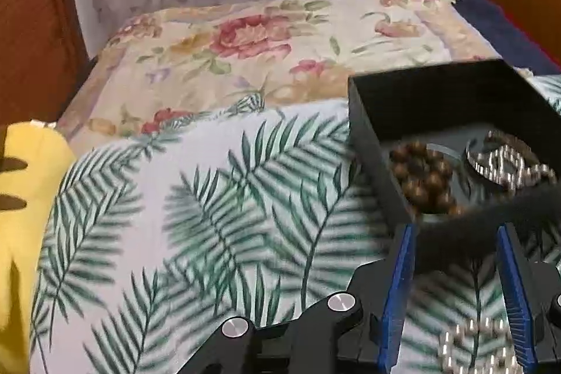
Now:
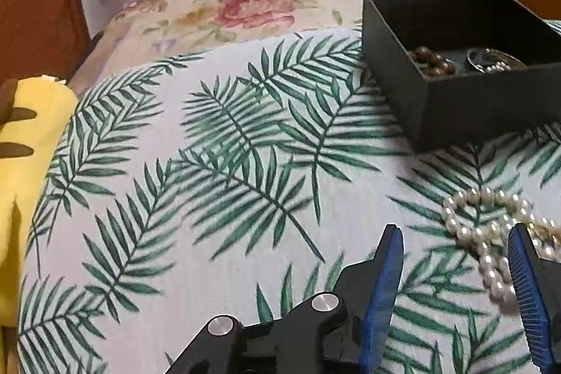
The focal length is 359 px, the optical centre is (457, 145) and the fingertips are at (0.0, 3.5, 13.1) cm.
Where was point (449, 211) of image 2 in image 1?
[445, 349]
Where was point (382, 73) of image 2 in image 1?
[371, 171]
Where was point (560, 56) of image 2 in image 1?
out of view
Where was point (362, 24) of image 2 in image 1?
[349, 104]
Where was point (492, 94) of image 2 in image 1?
[491, 216]
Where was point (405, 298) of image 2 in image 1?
out of view
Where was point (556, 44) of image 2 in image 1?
out of view
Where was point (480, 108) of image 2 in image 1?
[480, 231]
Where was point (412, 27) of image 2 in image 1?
[402, 114]
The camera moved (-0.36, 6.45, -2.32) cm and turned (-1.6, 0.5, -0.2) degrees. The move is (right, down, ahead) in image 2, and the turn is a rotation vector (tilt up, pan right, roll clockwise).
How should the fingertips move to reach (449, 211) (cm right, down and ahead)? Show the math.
Match in image 1: (445, 349)
Lens distortion: too large to triangulate
Depth by eye ≈ 18.7 cm
Right of the camera = (x − centre x) × depth / focal length = (449 − 457) × 18.7 / 359 = -0.4 cm
Down from the camera = (y − centre y) × depth / focal length = (211 − 145) × 18.7 / 359 = 3.4 cm
Offset = (right, down, depth) − fingertips = (-0.4, 3.4, 18.7) − (0.0, 3.5, 13.1) = (-0.4, -0.1, 5.6) cm
Is that point where the fingertips would close? no
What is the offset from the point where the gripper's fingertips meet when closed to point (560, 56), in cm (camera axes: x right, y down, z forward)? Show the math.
Match in image 1: out of view, so can't triangulate
Depth by eye ≈ 25.8 cm
Right of the camera ≈ 7.8 cm
Down from the camera ≈ -6.7 cm
Offset = (right, down, depth) − fingertips = (7.8, -6.7, 25.8) − (0.0, 3.5, 13.1) = (7.8, -10.2, 12.7) cm
Is that point where the fingertips would close? no
